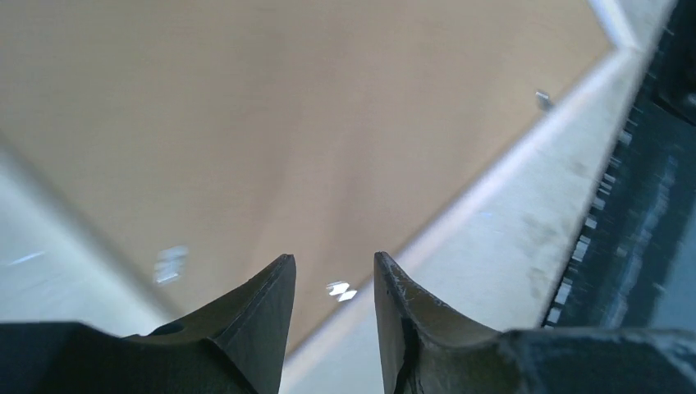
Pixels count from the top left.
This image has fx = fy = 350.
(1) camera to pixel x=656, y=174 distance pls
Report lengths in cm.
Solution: 33.9 cm
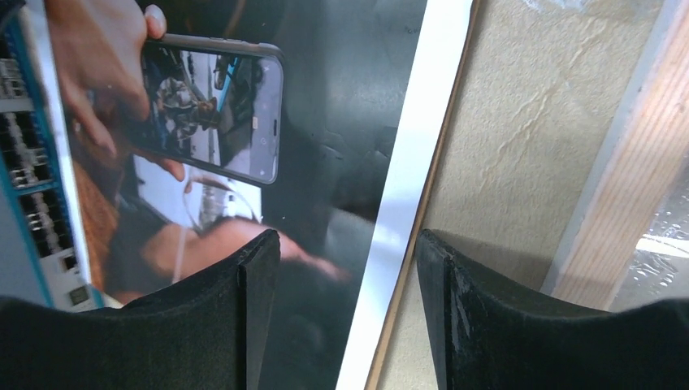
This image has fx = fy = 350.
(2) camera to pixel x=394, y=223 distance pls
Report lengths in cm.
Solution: 15.3 cm
